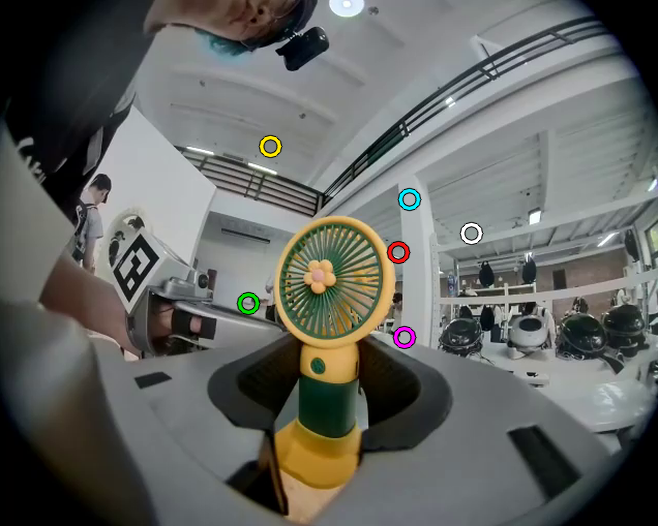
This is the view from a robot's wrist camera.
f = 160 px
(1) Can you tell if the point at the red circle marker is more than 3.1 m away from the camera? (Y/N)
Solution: Y
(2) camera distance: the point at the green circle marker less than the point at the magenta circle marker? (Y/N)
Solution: N
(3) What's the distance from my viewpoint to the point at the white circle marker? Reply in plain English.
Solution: The distance from the camera to the point at the white circle marker is 2.54 m.
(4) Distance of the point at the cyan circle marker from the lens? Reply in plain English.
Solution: The distance between the camera and the point at the cyan circle marker comes out to 1.38 m.
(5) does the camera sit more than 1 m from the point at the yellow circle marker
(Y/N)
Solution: Y
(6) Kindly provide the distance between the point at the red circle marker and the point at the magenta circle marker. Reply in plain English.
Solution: The actual distance between the point at the red circle marker and the point at the magenta circle marker is close to 3.51 m.
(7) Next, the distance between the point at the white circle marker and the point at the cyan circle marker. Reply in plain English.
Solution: distance from the point at the white circle marker to the point at the cyan circle marker is roughly 2.47 m
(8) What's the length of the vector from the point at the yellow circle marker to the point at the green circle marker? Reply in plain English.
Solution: Straight-line distance, the point at the yellow circle marker to the point at the green circle marker: 3.49 m.
